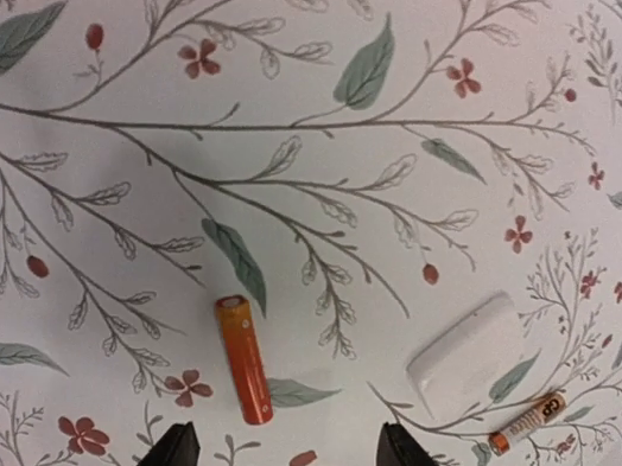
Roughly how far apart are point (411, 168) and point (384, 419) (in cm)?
9.4

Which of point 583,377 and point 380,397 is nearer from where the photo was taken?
point 380,397

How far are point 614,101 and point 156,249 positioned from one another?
0.204m

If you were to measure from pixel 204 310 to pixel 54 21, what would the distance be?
10.1cm

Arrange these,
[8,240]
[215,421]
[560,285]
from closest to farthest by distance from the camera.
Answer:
[8,240] < [215,421] < [560,285]

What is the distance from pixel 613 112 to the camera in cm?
14.9

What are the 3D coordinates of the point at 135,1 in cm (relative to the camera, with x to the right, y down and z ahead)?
(-5.0, -6.9, 9.8)

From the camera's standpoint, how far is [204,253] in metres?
0.117

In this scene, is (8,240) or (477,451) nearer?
(8,240)

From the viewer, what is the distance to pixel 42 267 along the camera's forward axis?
10.5 cm

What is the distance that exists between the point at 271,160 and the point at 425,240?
0.058 meters

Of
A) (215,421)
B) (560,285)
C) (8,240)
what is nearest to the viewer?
(8,240)

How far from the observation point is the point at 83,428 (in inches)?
4.57

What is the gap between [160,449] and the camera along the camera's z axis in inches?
2.94

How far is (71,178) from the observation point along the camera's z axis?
103 mm

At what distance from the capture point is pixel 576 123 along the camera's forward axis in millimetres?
143

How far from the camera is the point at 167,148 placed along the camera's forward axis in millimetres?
109

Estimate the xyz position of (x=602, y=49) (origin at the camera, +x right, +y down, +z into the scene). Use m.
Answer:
(0.136, -0.085, 0.142)

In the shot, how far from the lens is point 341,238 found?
12.6 centimetres

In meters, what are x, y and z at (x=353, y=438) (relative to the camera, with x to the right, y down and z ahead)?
(0.017, 0.079, 0.142)

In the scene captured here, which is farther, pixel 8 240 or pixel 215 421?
pixel 215 421

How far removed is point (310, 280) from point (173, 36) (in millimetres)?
85

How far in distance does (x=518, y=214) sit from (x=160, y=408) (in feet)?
0.483
